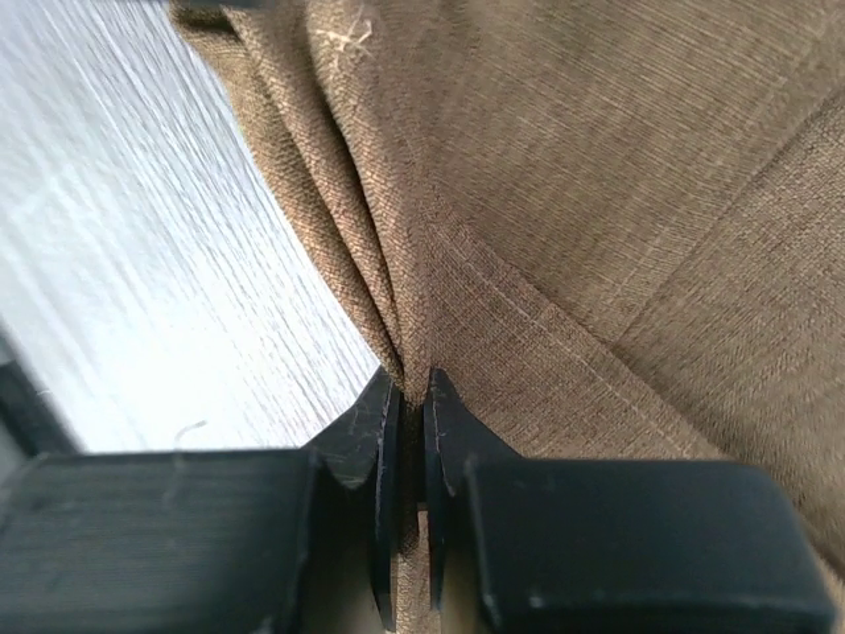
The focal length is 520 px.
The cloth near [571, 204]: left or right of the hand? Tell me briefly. The cloth near [571, 204] is positioned to the gripper's right.
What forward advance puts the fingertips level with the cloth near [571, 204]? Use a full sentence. Only counting the approach direction, the cloth near [571, 204] is forward of the fingertip plane by 0.035 m.
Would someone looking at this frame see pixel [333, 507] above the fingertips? No.
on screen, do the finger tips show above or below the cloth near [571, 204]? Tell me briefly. The finger tips appear below the cloth near [571, 204] in the 2D image.
